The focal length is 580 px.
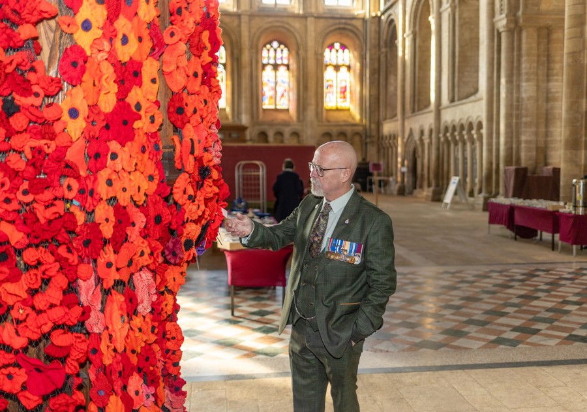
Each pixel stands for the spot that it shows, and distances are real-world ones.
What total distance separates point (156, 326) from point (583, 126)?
44.1 feet

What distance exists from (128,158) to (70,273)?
348 millimetres

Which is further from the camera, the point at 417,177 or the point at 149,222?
the point at 417,177

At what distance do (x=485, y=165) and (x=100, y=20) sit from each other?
17.0 meters

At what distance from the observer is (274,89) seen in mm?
31094

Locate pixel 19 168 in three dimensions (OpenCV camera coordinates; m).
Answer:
(-0.72, -0.10, 1.53)

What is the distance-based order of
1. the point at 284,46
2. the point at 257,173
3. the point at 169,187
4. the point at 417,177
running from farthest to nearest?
the point at 284,46, the point at 417,177, the point at 257,173, the point at 169,187

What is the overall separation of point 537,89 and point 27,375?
54.4 ft

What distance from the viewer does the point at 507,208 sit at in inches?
427

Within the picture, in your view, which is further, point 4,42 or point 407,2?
point 407,2

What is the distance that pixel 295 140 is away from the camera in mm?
30891

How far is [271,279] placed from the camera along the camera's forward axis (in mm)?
5676

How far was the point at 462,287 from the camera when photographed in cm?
690

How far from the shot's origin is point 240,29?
1160 inches

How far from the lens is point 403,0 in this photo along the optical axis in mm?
26047

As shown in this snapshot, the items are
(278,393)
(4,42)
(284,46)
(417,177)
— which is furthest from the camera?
(284,46)

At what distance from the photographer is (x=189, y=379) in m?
3.91

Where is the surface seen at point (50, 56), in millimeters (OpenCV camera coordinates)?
(-658, -404, 1580)

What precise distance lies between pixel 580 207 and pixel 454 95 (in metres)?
13.3

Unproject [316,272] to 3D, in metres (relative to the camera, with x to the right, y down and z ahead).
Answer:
(0.10, 0.28, 2.46)

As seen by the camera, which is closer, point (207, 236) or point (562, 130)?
point (207, 236)

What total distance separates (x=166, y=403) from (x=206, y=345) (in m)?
2.90

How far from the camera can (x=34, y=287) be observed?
1.56 m
